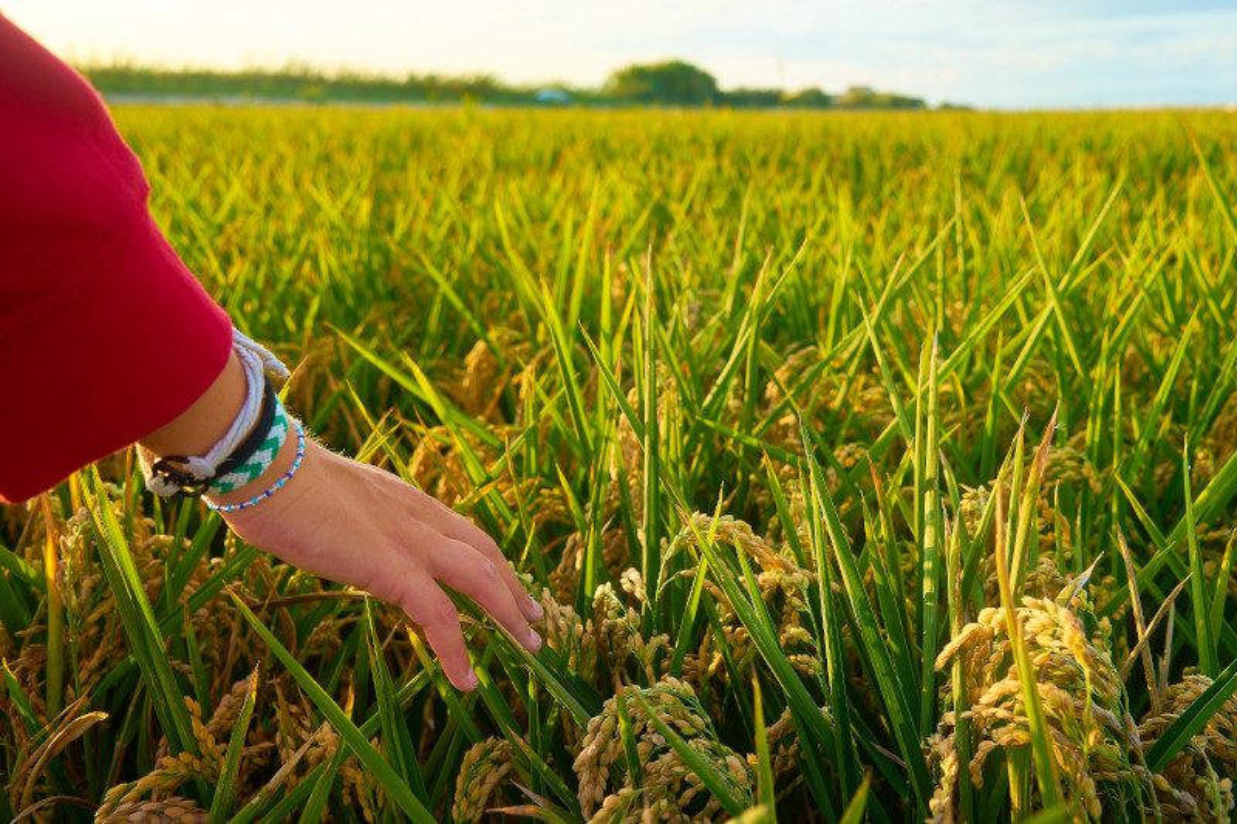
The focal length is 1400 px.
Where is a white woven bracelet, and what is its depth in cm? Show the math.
Location: (235, 430)
Endpoints: (169, 497), (272, 354)
Apparent size = √((272 - 169)² + (497 - 354)²) = 176 px
True size ≈ 7.5 cm
Depth = focal length × true size / apparent size = 1400 × 7.5 / 176 = 59.7 cm
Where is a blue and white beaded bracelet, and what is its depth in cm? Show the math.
Location: (277, 483)
Endpoints: (215, 510), (303, 444)
Apparent size = √((303 - 215)² + (510 - 444)²) = 110 px
True size ≈ 4.8 cm
Depth = focal length × true size / apparent size = 1400 × 4.8 / 110 = 61.1 cm
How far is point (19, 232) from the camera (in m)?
0.52
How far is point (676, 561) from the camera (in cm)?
72.7
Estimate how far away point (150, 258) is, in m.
0.55
